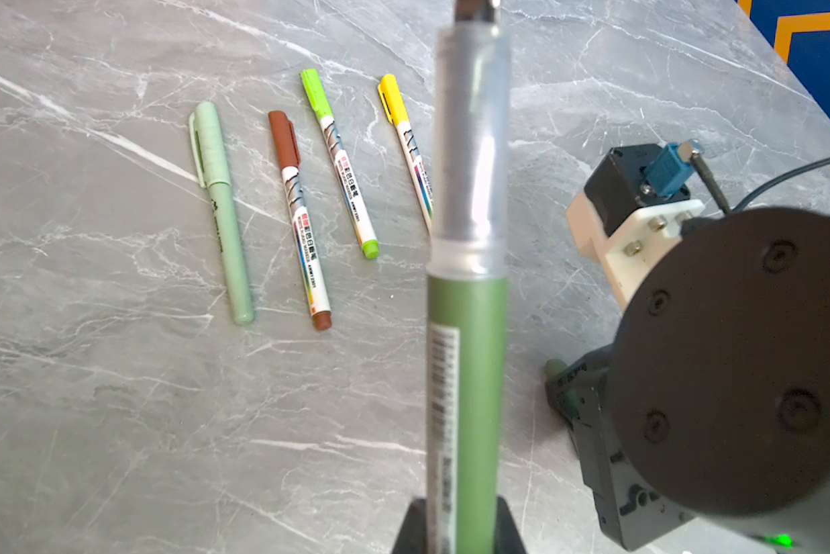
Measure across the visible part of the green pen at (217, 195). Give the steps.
Real size ≈ 13.5 cm
Edge pixels: (199, 104), (244, 324)
Size in the image = √((244 - 199)² + (324 - 104)²) = 225 px
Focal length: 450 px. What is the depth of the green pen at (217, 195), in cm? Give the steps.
Depth = focal length · real size / size in the image = 450 · 13.5 / 225 = 27.0 cm
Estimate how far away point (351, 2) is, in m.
0.37
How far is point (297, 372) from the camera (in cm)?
24.1
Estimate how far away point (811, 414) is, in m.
0.07
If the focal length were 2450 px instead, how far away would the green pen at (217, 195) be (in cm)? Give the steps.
Depth = focal length · real size / size in the image = 2450 · 13.5 / 225 = 147.0 cm
